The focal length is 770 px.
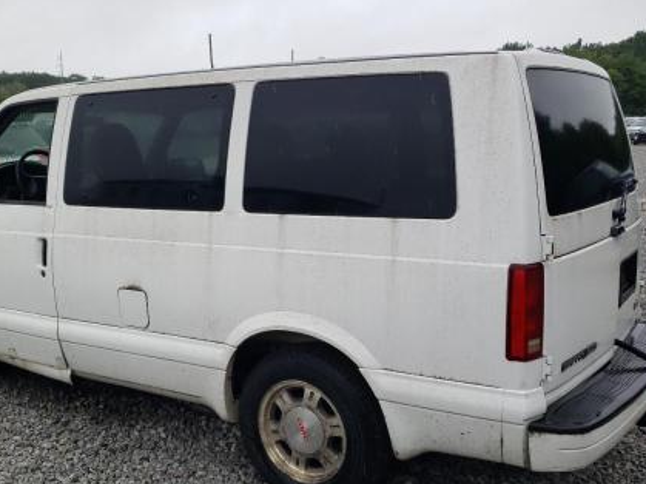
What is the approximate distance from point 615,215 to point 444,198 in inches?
42.5

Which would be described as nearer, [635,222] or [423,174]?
[423,174]

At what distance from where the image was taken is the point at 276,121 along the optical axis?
11.4 ft

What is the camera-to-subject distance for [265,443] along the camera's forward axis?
3607 millimetres

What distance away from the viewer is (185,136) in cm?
374

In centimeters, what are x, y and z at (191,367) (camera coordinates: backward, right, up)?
(-371, -64, -62)

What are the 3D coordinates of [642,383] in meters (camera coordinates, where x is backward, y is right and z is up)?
(-3.51, 1.41, -0.63)

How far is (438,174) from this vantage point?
3.08 meters

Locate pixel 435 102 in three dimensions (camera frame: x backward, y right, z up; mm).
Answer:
(-3124, 440, 548)

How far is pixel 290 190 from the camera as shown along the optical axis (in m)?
3.40

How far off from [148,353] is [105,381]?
1.63 ft

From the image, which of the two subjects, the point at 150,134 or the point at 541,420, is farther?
the point at 150,134

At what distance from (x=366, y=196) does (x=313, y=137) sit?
1.24ft

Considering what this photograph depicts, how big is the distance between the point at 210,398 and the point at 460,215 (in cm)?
156

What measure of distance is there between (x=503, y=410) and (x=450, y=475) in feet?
3.63

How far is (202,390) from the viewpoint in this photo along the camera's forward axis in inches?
147

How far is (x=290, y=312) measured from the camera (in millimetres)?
3373

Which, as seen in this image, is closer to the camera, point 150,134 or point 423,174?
point 423,174

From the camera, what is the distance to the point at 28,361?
4447 mm

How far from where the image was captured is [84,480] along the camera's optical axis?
3815 mm

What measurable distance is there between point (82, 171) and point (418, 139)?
6.23 feet
